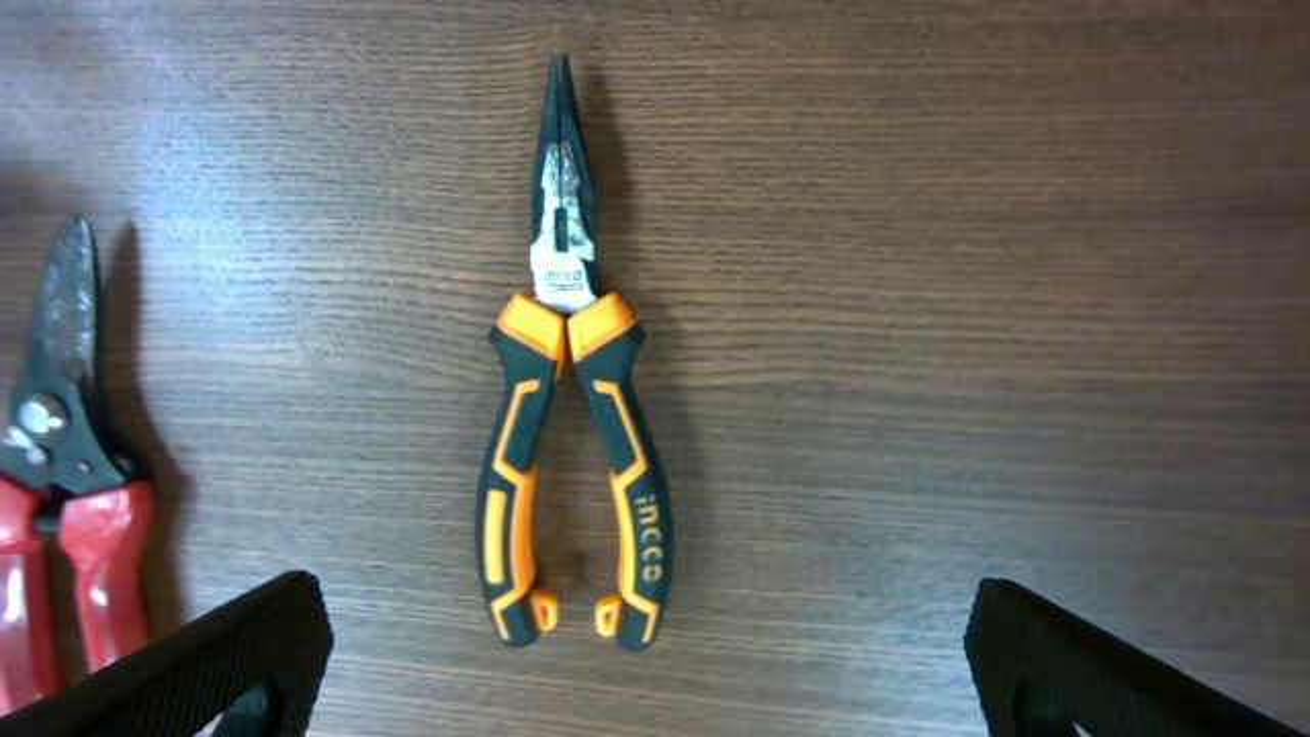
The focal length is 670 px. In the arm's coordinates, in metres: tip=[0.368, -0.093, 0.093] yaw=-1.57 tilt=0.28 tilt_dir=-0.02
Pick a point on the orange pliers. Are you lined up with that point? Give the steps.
Orange pliers: pixel (602, 367)
Where the gripper would land: (648, 446)
Offset right in the picture ≈ -0.012 m
Offset up in the picture ≈ 0.022 m
Picture right, in the arm's axes = (cos(yaw), sin(yaw)) = (cos(-1.57), sin(-1.57)) = (0.001, -1.000)
Picture up, in the arm's axes = (-sin(yaw), cos(yaw)) = (1.000, 0.001)
Move = offset right × picture right + offset up × picture up = -0.012 × (0.001, -1.000) + 0.022 × (1.000, 0.001) = (0.022, 0.012) m
Goal = tip + move = (0.368, -0.093) + (0.022, 0.012) = (0.390, -0.081) m
Length of the move = √(0.022² + 0.012²) = 0.025 m
Lined up (within 0.02 m)? 0.025 ≥ 0.02, so no
